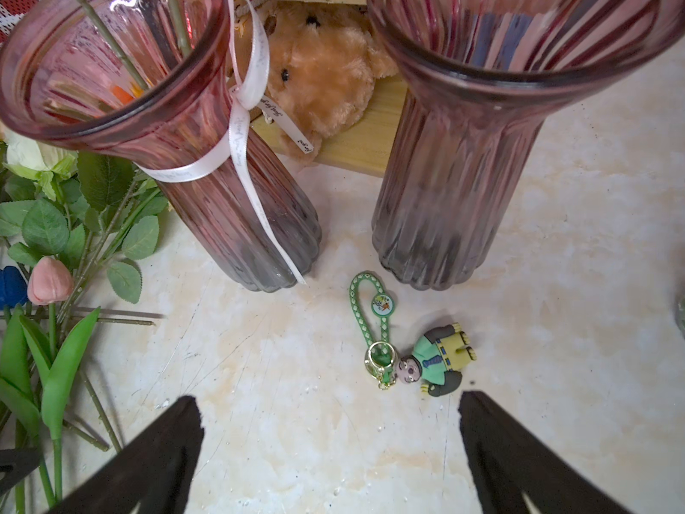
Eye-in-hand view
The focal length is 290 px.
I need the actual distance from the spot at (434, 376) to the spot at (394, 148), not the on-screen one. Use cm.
It's about 17.0 centimeters.
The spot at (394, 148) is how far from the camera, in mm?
The spot at (394, 148) sits about 182 millimeters away.
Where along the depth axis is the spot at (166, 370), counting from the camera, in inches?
Looks like 11.0 inches.
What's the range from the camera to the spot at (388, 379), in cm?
I'd estimate 25.1 centimeters.
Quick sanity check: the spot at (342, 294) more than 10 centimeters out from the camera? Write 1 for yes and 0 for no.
1
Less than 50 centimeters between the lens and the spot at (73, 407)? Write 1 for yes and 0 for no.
1
